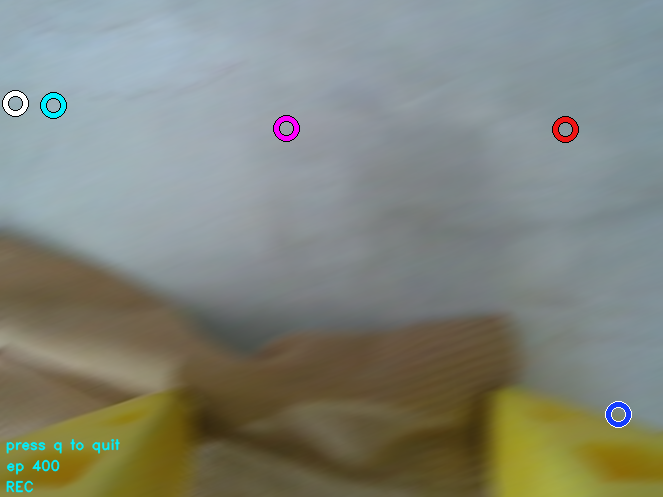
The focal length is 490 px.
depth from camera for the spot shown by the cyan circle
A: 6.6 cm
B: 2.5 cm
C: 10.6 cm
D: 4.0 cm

C: 10.6 cm

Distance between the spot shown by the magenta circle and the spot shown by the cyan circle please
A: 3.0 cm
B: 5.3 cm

B: 5.3 cm

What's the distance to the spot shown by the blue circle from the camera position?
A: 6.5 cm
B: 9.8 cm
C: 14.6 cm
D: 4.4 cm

B: 9.8 cm

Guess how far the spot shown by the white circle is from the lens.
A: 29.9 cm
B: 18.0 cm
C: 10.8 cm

C: 10.8 cm

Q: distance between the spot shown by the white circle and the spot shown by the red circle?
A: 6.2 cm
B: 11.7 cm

B: 11.7 cm

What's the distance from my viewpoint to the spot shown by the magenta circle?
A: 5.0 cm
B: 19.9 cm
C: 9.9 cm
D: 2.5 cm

C: 9.9 cm

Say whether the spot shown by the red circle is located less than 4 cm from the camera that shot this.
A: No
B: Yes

A: No

